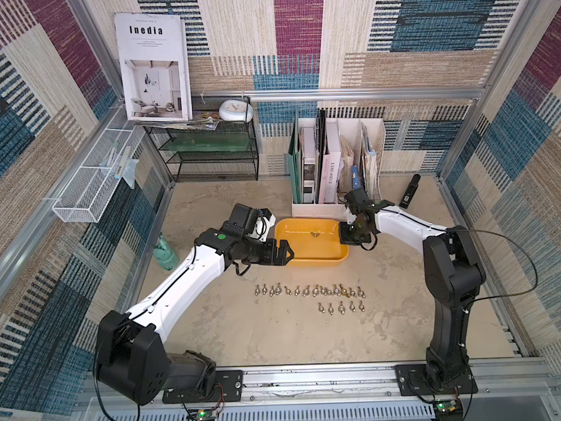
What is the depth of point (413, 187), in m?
1.14
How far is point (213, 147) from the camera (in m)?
0.96
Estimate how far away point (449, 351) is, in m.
0.63
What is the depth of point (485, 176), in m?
1.01
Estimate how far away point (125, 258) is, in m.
0.96
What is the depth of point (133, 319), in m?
0.42
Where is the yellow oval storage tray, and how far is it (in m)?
(315, 238), 1.035 m
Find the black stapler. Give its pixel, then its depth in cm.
(411, 190), 113.8 cm
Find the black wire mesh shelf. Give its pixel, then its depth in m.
(228, 151), 0.947 m
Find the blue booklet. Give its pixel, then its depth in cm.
(355, 170), 101.4 cm
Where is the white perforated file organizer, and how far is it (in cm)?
(339, 157), 94.4 cm
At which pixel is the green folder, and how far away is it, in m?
(295, 155), 0.865 m
